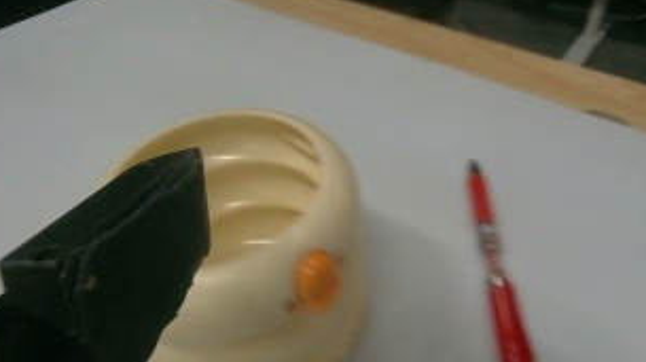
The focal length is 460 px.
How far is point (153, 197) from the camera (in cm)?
6.8
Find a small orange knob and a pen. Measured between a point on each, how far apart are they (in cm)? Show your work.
Small orange knob: at (320, 278), depth ≈ 14.8 cm
Pen: at (492, 274), depth ≈ 24.0 cm
Gap across the image ≈ 8.1 cm
Depth gap = 24.0 − 14.8 = 9.2 cm
Distance = √(gap across the image² + depth gap²) = √(8.1² + 9.2²) = 12.3 cm
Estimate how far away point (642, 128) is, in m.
0.371
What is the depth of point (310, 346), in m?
0.170
